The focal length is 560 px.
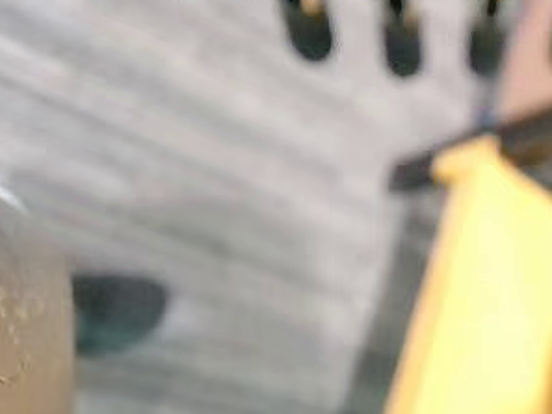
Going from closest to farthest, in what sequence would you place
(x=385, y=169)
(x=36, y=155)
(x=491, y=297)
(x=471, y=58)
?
(x=471, y=58) → (x=491, y=297) → (x=36, y=155) → (x=385, y=169)

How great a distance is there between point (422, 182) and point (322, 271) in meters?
0.16

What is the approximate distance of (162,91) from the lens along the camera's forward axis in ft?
2.05

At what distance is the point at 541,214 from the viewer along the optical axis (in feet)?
1.73

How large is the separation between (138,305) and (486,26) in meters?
0.51

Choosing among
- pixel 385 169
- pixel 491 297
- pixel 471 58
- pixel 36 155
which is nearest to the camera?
pixel 471 58

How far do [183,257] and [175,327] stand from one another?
69 millimetres

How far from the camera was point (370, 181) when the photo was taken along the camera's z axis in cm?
70.3

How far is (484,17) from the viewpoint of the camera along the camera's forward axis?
0.436 feet

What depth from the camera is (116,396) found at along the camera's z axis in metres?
0.57

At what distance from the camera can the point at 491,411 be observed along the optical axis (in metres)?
0.47

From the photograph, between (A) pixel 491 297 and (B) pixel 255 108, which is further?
(B) pixel 255 108

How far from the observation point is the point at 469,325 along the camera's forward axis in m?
0.48

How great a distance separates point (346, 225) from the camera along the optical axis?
68.4 centimetres

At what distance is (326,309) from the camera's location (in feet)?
2.17

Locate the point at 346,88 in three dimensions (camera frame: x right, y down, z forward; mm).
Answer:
(88, -150, 708)

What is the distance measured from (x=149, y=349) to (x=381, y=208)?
302mm

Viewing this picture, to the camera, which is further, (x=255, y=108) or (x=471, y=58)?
(x=255, y=108)

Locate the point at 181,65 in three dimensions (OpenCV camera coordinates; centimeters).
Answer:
(-9.6, -15.1, 63.7)

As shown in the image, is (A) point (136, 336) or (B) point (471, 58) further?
(A) point (136, 336)

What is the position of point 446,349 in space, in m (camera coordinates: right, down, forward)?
(0.148, 0.126, 0.477)

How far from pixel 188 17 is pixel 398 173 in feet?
0.97

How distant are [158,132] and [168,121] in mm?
16
